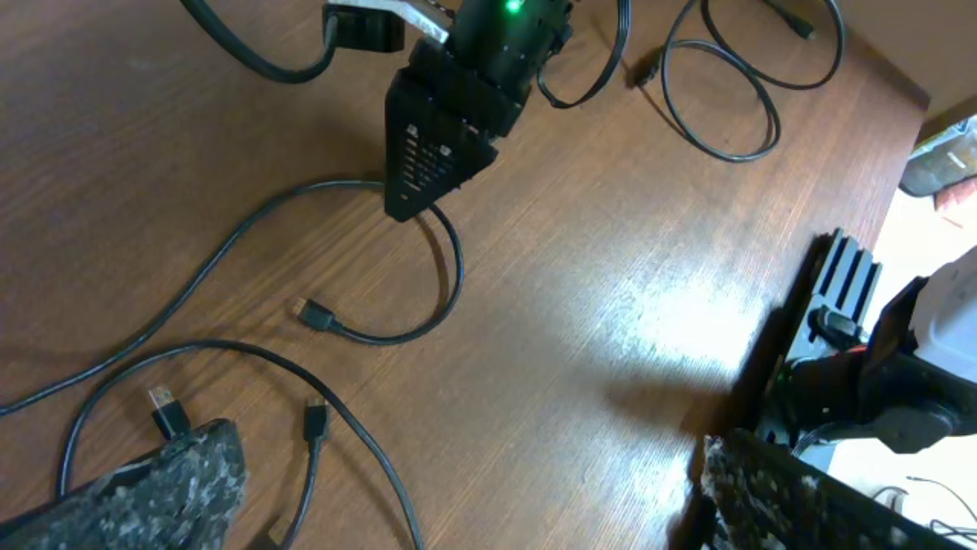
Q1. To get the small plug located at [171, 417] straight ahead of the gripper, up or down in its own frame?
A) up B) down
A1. B

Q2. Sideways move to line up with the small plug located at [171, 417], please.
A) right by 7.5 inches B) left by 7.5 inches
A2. B

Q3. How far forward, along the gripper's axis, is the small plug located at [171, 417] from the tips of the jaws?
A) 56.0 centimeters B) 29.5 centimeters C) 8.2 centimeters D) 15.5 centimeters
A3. D

